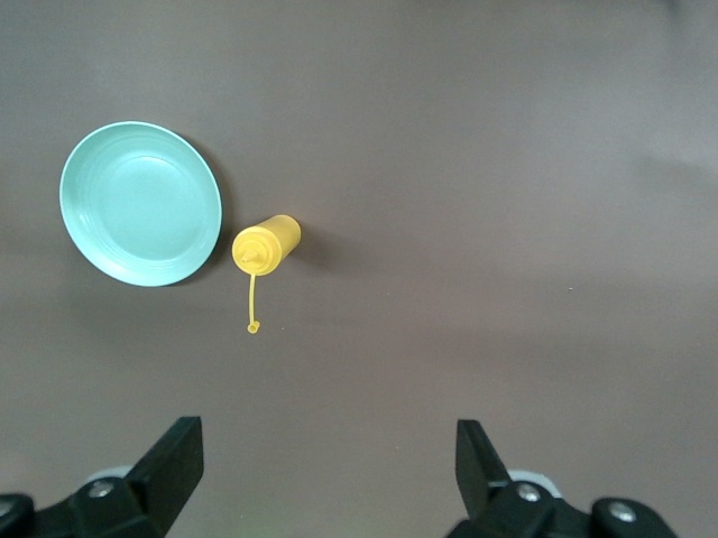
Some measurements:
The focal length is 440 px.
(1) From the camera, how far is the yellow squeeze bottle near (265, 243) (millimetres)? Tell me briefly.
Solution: 405 mm.
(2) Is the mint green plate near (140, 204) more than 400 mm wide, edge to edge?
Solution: No
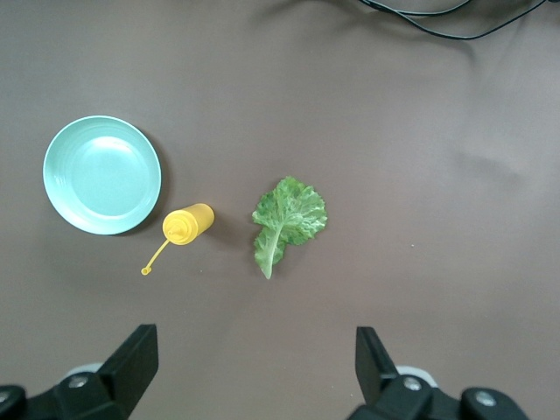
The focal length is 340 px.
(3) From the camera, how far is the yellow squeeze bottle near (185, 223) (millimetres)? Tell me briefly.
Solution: 450 mm.
